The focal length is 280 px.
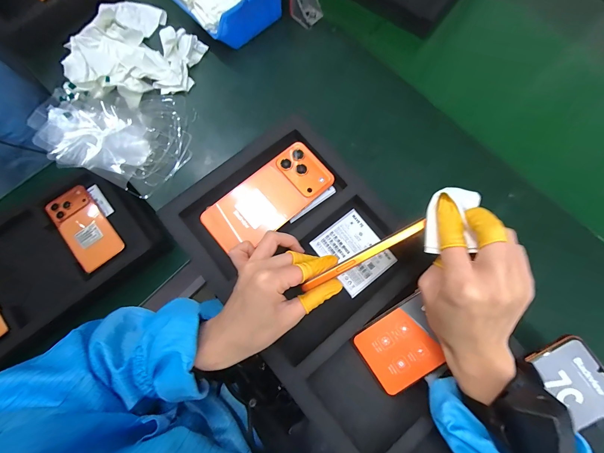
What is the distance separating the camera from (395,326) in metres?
0.303

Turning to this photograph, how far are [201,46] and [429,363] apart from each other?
518 millimetres

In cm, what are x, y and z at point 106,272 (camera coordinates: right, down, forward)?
(-33.2, 7.9, 46.8)

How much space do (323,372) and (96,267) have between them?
42.9cm

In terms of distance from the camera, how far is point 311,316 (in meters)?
0.329

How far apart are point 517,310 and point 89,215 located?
2.083 feet

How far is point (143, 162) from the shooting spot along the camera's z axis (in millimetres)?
368

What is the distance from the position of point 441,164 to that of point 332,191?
205mm

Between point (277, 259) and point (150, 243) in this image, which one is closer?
point (277, 259)

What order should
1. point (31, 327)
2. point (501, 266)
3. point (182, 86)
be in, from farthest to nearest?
point (31, 327) → point (182, 86) → point (501, 266)

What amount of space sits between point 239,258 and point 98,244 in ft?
1.176

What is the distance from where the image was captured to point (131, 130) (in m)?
0.375

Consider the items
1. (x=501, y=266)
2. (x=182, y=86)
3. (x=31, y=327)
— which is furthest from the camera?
(x=31, y=327)

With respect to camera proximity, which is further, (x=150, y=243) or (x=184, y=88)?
(x=150, y=243)

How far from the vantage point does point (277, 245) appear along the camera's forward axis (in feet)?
0.956

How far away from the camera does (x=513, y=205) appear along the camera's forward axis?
1.185 feet

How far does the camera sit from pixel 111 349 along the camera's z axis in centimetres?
26.7

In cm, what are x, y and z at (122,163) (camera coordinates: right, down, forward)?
(-23.9, -8.4, 36.7)

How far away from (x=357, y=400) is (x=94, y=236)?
503mm

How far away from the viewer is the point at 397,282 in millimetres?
313

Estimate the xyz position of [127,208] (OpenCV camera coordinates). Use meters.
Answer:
(-0.319, -0.033, 0.505)

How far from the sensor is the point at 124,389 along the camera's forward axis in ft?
0.851
